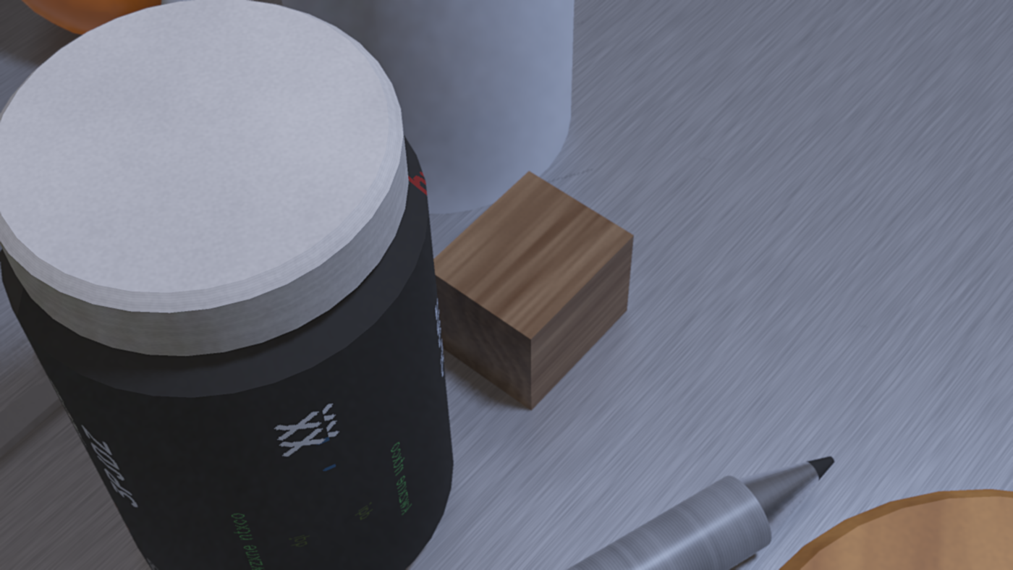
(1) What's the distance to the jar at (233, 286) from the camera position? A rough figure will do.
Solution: 8 inches
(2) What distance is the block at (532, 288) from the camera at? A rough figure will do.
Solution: 12 inches
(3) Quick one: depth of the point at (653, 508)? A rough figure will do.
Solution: 12 inches
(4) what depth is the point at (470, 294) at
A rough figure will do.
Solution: 12 inches
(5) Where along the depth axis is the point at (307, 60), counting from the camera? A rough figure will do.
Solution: 9 inches
